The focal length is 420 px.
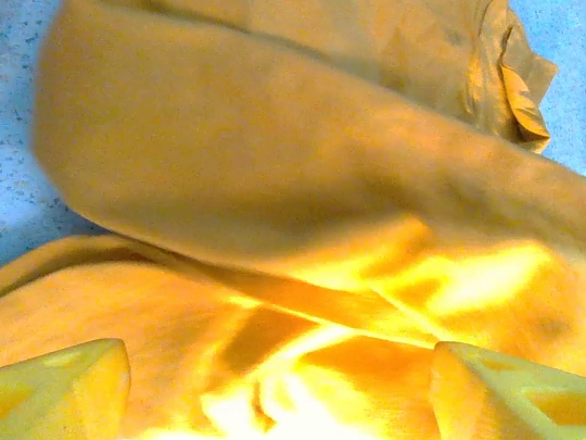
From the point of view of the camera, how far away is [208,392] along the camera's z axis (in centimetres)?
18.5

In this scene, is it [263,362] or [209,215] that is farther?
[263,362]

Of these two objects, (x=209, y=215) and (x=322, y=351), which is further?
(x=322, y=351)

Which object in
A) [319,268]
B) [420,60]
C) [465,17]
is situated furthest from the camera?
[465,17]

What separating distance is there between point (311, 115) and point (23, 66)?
0.128 metres

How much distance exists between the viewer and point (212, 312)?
18.3 cm

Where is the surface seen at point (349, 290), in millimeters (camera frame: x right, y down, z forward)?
(21, 26, 161)

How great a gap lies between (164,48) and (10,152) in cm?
8.0

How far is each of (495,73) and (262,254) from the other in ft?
1.082

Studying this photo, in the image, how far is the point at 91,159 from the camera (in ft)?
0.530

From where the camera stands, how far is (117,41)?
0.518 feet

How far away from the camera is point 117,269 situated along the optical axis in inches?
6.60

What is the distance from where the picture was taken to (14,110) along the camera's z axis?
0.172 metres

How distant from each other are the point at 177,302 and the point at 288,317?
4.8 cm

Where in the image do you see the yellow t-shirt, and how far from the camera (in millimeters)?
[283,143], 159 millimeters

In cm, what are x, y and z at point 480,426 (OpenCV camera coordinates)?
(3.2, 3.5, 7.4)

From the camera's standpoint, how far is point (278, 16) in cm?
21.5

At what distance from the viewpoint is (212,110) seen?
159 mm
